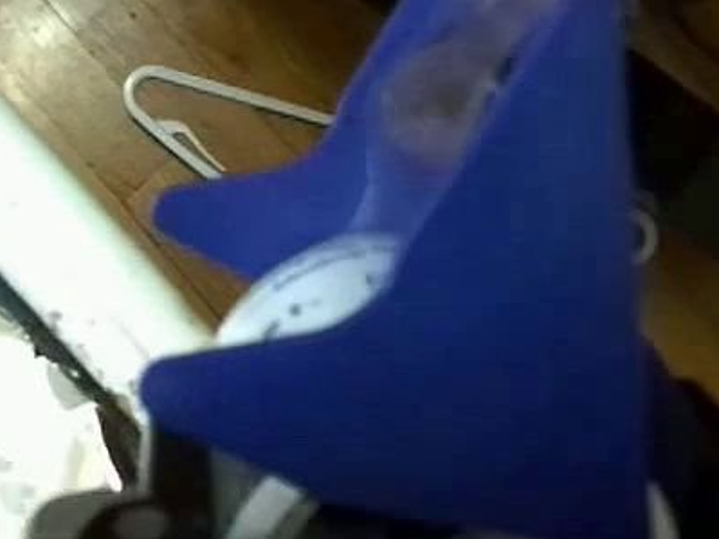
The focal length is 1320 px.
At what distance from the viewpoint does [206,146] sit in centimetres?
100.4

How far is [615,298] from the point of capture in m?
0.136

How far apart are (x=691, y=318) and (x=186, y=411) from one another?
93.7 cm

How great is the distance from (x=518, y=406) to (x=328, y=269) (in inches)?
1.10

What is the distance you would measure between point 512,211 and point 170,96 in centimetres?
89.2

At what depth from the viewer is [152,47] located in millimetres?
1000

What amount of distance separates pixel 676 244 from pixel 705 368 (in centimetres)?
9.6

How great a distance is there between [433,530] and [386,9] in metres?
0.811

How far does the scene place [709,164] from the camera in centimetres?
95.3

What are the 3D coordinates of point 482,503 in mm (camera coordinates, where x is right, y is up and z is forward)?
(13, -25, 146)

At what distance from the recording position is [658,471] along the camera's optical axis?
155mm

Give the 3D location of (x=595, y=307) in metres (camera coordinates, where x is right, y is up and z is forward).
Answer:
(0.023, -0.004, 0.137)

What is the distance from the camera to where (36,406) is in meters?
0.290

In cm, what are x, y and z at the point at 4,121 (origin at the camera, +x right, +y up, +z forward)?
(-6.2, 2.6, 22.4)

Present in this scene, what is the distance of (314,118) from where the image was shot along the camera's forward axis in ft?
3.332

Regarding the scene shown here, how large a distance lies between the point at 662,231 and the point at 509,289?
36.33 inches

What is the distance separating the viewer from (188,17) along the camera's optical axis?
1006 millimetres

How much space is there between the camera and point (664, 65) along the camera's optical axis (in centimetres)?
104.2
